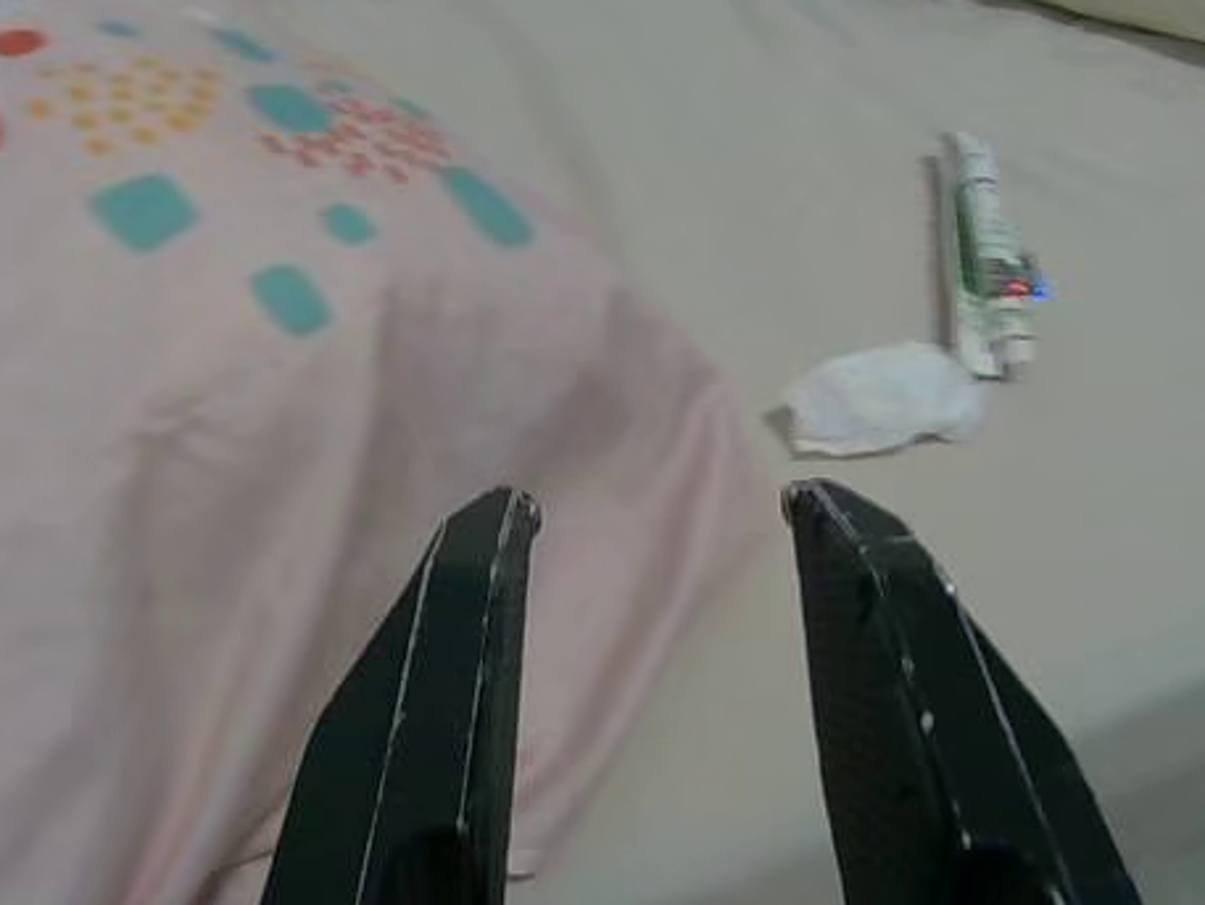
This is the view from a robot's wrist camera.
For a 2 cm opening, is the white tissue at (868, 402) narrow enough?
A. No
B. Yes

A

